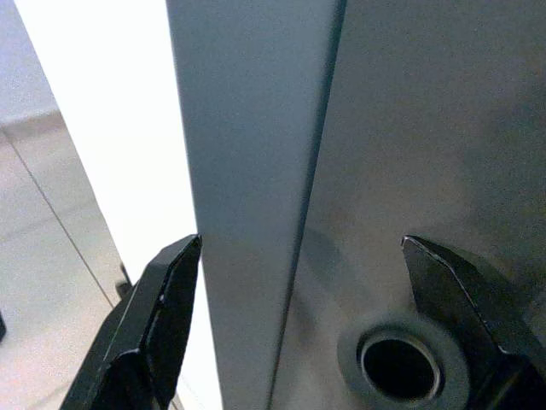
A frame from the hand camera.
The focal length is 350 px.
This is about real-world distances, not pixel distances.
The vector from the point at column 482, row 194 to the point at column 197, row 260 has a length of 0.079 meters.
Relative to the camera, the point at column 445, row 243 sits at a depth of 0.100 meters.
In this image, the depth of the point at column 482, row 194 is roughly 0.089 meters.
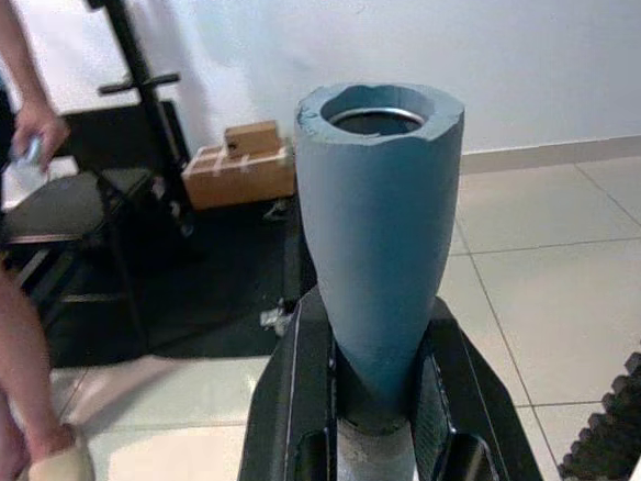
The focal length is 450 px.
The vector from the point at column 3, row 410 to the point at column 441, row 319 has a length of 1.106 meters.
Relative to the camera, the point at column 441, row 319 sits at a depth of 0.079 meters.
In this image, the depth of the point at column 40, row 150 is roughly 0.804 meters.
